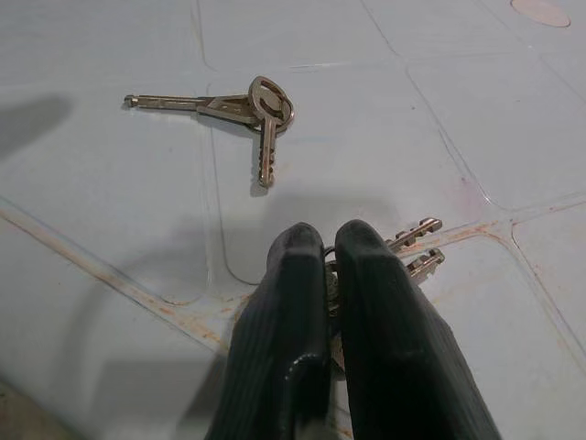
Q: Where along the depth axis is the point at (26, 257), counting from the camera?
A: 4.3 in
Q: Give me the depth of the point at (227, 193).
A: 5.3 in
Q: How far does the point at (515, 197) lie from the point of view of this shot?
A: 6.3 in
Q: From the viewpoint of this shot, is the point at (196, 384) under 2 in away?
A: no
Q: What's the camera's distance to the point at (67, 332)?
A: 3.8 in
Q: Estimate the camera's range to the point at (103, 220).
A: 4.8 in
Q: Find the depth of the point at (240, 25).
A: 8.3 in
